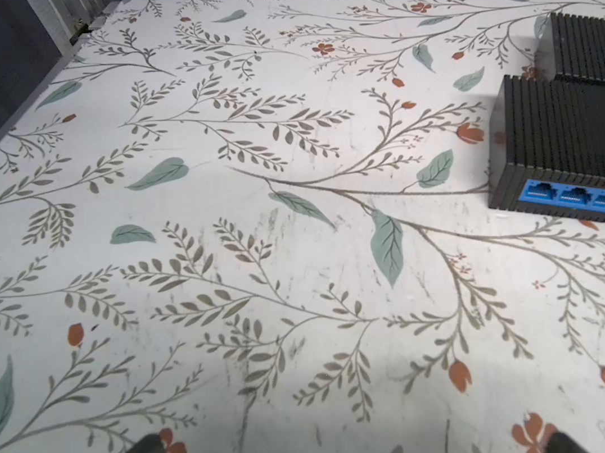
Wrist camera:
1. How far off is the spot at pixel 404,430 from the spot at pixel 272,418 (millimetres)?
approximately 47 millimetres
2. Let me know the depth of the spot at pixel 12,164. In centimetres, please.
approximately 24.5 centimetres
